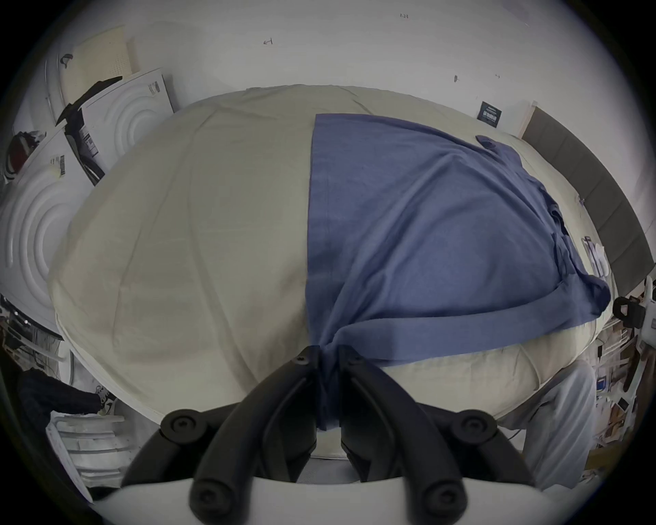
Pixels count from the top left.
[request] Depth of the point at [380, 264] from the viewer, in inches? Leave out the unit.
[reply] 6.3
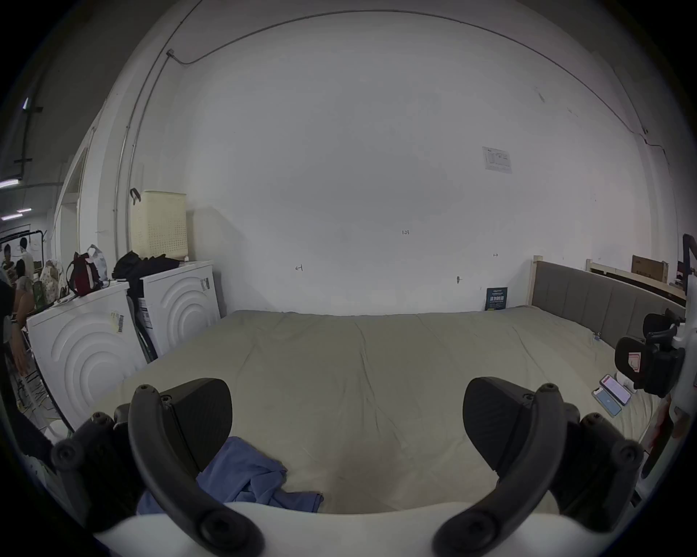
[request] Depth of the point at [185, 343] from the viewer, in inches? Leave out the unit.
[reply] 29.0
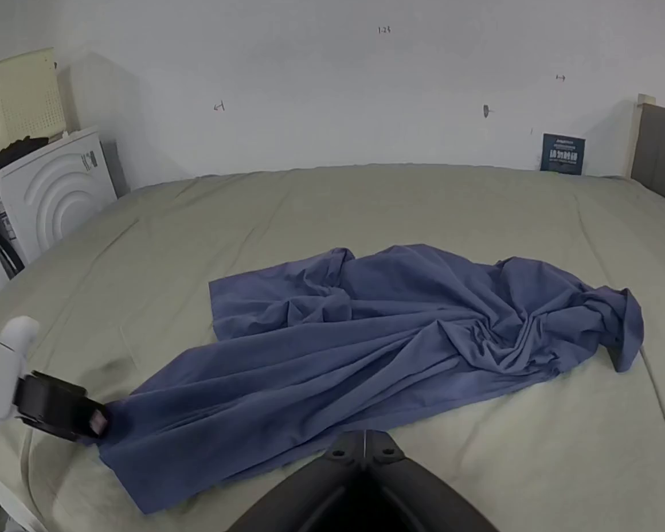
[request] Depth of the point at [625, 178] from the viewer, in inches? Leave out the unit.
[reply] 31.4
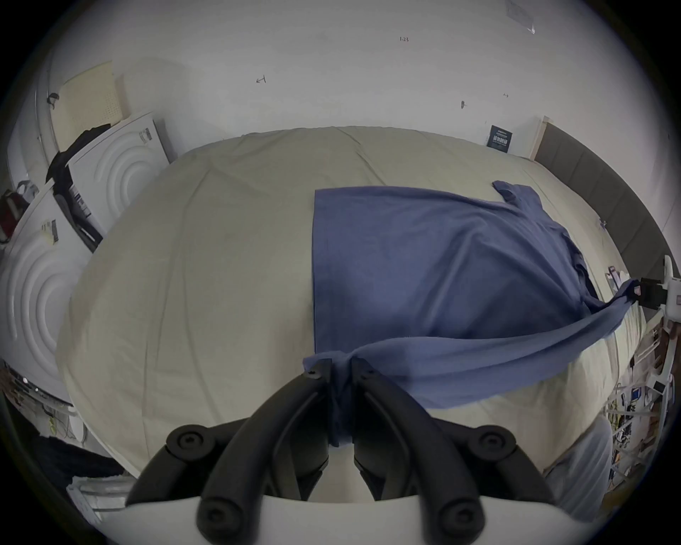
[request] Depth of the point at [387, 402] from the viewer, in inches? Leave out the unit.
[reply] 2.6
